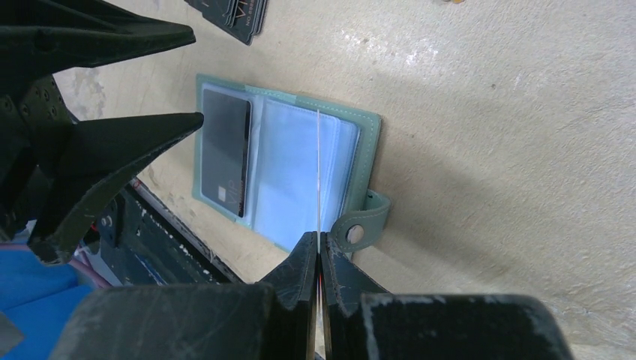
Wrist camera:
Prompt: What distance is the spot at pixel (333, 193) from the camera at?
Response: ~0.189 m.

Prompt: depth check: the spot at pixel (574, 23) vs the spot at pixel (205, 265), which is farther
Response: The spot at pixel (205, 265).

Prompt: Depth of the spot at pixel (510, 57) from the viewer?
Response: ~0.135 m.

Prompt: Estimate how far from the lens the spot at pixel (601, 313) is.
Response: ~0.132 m.

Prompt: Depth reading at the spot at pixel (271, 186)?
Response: ~0.218 m.

